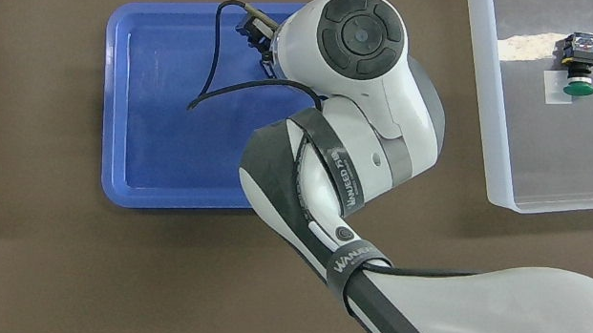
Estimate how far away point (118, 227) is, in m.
0.857
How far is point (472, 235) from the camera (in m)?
0.860
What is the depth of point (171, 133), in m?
0.875
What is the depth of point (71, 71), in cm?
88.8
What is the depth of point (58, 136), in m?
0.872
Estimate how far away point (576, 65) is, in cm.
87.3
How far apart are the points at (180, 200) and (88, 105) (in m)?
0.183
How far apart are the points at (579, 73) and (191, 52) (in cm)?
52.0
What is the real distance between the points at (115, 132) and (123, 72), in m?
0.081
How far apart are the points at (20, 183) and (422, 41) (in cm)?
57.1
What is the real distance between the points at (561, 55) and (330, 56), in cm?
51.6
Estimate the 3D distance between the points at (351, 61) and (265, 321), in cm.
46.5
